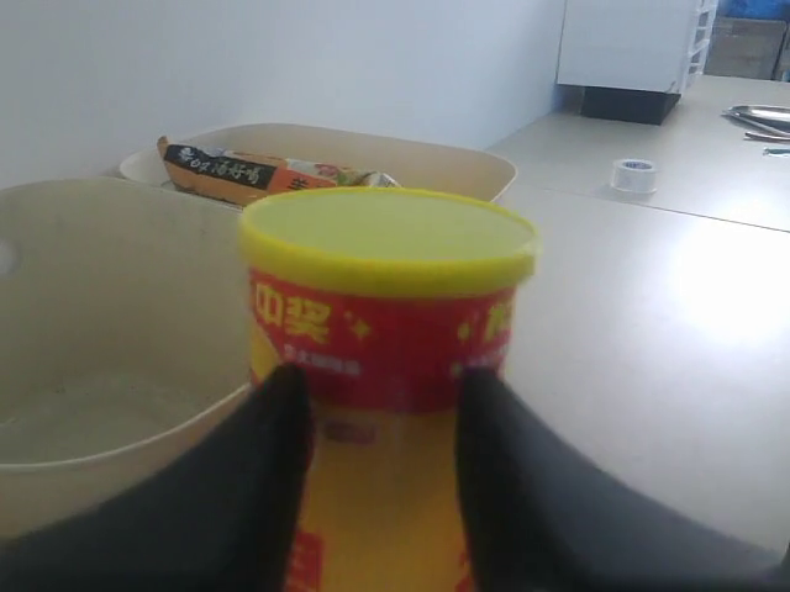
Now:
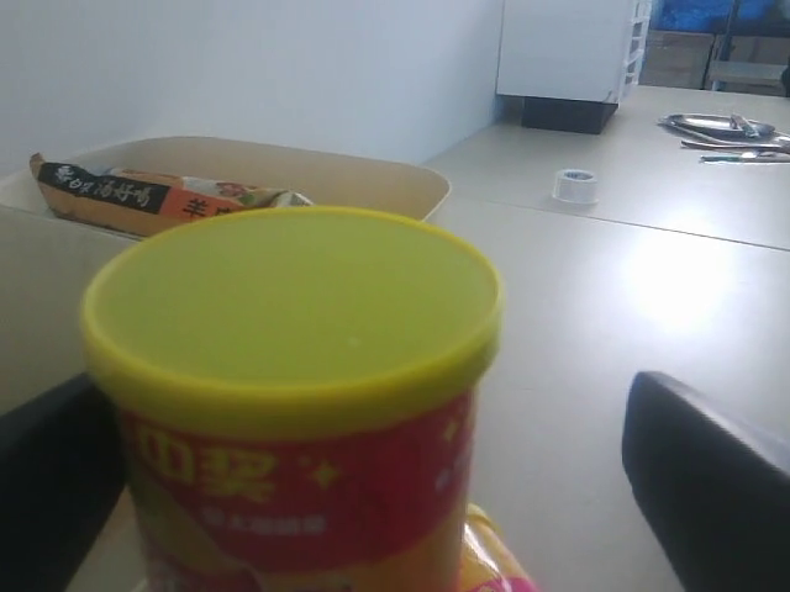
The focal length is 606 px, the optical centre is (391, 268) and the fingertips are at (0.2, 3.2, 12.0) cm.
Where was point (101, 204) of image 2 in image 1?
[218, 180]
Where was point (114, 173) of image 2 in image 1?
[227, 154]
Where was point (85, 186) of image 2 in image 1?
[204, 166]
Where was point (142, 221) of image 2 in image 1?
[252, 196]
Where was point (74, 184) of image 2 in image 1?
[194, 163]
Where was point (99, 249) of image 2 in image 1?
[217, 218]
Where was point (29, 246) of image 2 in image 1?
[156, 214]
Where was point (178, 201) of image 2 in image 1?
[283, 179]
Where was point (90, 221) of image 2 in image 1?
[208, 195]
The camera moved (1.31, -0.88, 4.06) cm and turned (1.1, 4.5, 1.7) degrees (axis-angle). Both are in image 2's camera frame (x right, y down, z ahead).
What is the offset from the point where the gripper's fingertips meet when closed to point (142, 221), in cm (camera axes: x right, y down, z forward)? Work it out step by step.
Match in image 1: (252, 196)
Lens distortion: small
Corrected for the turn = (252, 196) rotated by (-1.1, -4.5, -1.7) degrees = (199, 211)
Shift in x = 199 - 142 = 57 px
Pixels from centre = 199 - 391 = -192 px
Depth = (focal length * move right - pixels from centre * move ahead) / shift = (606 * 1.31 - (-192) * 4.06) / 57 = (793.86 - (-779.52)) / 57 = 1573.38 / 57 = 27.6 cm
Right of the camera = (x - centre x) * depth / focal length = (142 - 391) * 27.6 / 606 = -11.3 cm
Down from the camera = (y - centre y) * depth / focal length = (221 - 268) * 27.6 / 606 = -2.1 cm
From the fingertips = (right, down, depth) - fingertips = (-11.3, -2.1, 27.6) - (0.2, 3.2, 12.0) = (-11.5, -5.3, 15.6) cm
Would closing now pinch that exact spot? no
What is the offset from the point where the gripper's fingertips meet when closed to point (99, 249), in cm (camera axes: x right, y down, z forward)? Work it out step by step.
Match in image 1: (217, 218)
Lens distortion: small
Corrected for the turn = (217, 218) rotated by (-1.1, -4.5, -1.7) degrees = (163, 235)
Shift in x = 163 - 99 = 64 px
Pixels from centre = 163 - 391 = -228 px
Depth = (focal length * move right - pixels from centre * move ahead) / shift = (606 * 1.31 - (-228) * 4.06) / 64 = (793.86 - (-925.68)) / 64 = 1719.54 / 64 = 26.9 cm
Right of the camera = (x - centre x) * depth / focal length = (99 - 391) * 26.9 / 606 = -13.0 cm
Down from the camera = (y - centre y) * depth / focal length = (249 - 268) * 26.9 / 606 = -0.8 cm
From the fingertips = (right, down, depth) - fingertips = (-13.0, -0.8, 26.9) - (0.2, 3.2, 12.0) = (-13.2, -4.0, 14.9) cm
Would closing now pinch that exact spot? no
